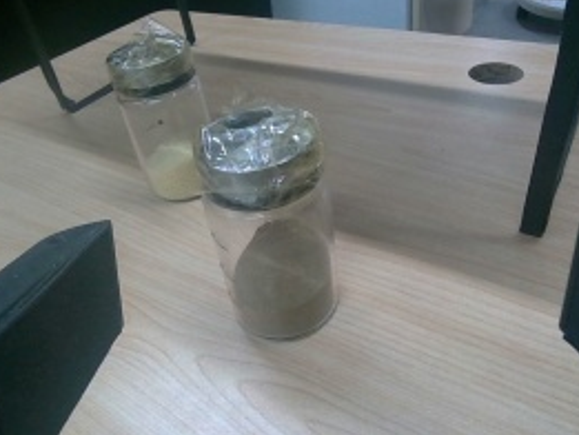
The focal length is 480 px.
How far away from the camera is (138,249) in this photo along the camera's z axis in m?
0.429

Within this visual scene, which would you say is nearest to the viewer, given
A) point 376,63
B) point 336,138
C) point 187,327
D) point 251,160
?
point 251,160

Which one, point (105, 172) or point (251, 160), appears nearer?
point (251, 160)

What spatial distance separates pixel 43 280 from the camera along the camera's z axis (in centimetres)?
7.0

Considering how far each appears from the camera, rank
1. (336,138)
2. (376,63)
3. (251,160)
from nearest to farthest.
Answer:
1. (251,160)
2. (336,138)
3. (376,63)

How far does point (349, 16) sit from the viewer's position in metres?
1.883

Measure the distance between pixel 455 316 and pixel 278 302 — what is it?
121mm

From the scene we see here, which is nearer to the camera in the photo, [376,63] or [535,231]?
[535,231]

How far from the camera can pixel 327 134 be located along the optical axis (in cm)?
53.8

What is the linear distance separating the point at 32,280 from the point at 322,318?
27.2 centimetres

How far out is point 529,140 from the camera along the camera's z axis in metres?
0.472

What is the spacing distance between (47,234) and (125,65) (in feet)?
0.592

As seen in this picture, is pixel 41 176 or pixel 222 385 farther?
pixel 41 176

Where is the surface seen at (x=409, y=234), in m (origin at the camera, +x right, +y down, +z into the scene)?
(0.098, 0.014, 0.394)

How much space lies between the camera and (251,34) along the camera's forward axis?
84.6 cm

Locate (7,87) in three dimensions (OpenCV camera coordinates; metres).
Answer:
(-0.462, -0.213, 0.791)

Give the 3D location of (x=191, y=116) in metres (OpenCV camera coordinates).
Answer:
(-0.086, -0.089, 0.428)

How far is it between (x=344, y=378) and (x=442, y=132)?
0.309 meters

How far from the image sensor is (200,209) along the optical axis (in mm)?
458

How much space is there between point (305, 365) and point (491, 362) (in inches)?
4.51

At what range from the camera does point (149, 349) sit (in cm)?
34.0

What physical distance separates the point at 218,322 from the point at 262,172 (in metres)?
0.143

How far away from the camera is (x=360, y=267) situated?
0.372m
